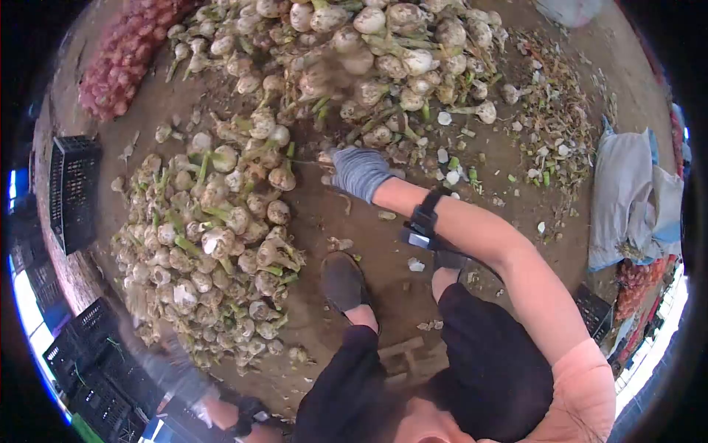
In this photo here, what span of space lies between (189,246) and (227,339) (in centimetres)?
33.4

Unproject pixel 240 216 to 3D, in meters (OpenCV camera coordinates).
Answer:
(-0.223, -0.017, 0.410)

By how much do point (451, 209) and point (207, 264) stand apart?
0.450 meters

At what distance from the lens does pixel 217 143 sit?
45.2 centimetres

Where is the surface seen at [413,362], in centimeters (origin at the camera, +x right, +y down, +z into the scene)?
(17.3, 39.5, 54.7)

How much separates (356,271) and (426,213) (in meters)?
0.261

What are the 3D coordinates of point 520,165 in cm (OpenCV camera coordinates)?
(42.8, -15.2, 44.7)

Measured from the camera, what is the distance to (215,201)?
1.282 ft

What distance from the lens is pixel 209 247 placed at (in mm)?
352

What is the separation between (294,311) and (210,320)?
242 mm

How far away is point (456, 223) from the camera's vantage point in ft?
0.934

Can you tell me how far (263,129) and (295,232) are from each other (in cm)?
24.8

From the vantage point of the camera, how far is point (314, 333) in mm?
599

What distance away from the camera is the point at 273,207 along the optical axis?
1.489ft

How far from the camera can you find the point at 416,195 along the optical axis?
34.0cm

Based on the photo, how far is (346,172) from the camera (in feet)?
1.184

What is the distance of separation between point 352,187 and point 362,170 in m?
0.032

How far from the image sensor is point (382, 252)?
525 millimetres
